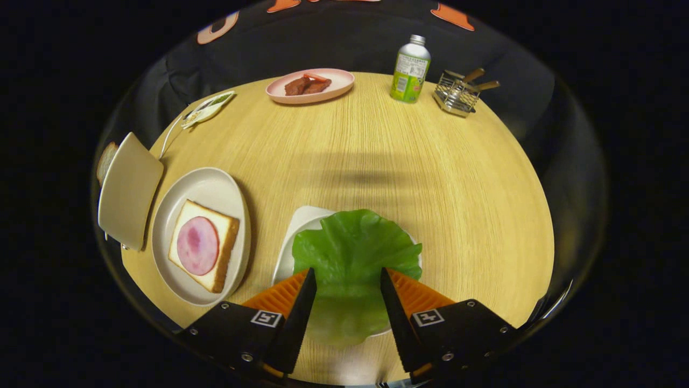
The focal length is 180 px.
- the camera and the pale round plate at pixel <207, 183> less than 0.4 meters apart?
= yep
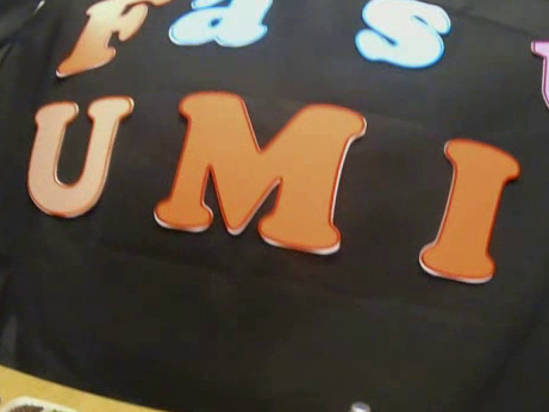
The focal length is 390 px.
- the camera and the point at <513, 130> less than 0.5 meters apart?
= nope
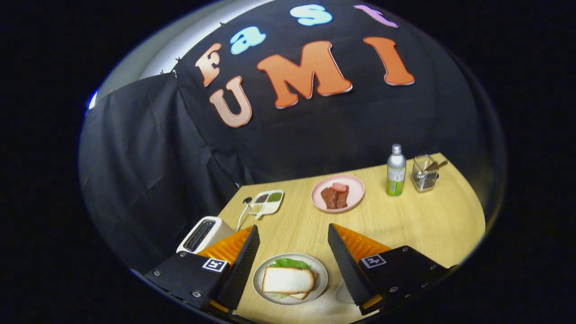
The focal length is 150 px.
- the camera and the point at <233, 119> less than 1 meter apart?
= yep
